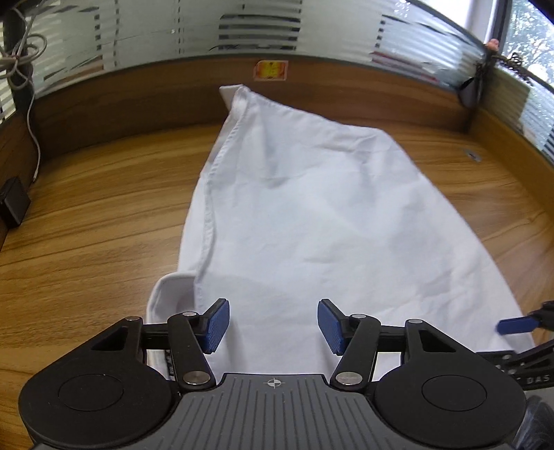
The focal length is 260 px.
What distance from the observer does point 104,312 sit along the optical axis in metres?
0.177

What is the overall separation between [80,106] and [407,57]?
0.647 m

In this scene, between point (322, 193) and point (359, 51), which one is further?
point (359, 51)

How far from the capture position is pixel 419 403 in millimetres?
41

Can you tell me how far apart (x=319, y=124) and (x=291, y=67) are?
14.0 cm

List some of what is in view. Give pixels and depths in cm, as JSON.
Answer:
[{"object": "white cotton garment", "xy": [312, 215], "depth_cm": 24.8}]

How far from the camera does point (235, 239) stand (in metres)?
0.218

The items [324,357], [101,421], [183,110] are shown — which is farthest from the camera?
[183,110]

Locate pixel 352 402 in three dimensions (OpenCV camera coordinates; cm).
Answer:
(1.6, 3.5, 4.5)

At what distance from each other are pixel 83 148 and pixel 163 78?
18.1 centimetres

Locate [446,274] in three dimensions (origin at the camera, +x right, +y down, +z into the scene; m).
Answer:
(0.181, 0.040, 0.233)

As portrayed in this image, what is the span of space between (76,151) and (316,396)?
0.476 meters

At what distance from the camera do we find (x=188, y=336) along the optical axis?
73mm

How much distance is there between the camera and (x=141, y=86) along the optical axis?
1.010 feet

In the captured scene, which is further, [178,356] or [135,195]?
[135,195]

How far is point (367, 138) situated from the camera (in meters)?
0.358

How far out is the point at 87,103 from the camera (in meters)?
0.286

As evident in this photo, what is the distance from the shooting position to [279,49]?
0.349 m
